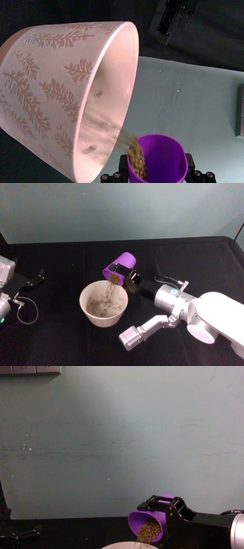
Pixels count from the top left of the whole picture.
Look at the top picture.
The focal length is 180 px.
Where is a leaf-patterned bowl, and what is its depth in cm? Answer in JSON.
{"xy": [57, 95], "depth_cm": 9.4}
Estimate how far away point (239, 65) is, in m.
0.859
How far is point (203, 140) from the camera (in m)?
0.786
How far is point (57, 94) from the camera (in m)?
0.094
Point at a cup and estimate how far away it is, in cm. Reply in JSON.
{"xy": [158, 160], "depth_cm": 16.7}
